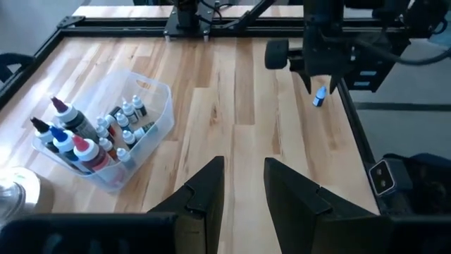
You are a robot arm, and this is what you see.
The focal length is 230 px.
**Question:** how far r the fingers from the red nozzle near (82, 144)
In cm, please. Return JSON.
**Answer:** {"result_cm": 29.3}

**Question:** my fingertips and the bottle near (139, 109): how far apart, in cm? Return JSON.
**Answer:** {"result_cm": 39.5}

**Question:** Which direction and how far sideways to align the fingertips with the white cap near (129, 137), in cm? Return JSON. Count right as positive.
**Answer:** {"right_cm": -18.5}

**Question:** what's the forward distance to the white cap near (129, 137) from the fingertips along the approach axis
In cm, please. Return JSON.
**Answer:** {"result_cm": 27.8}

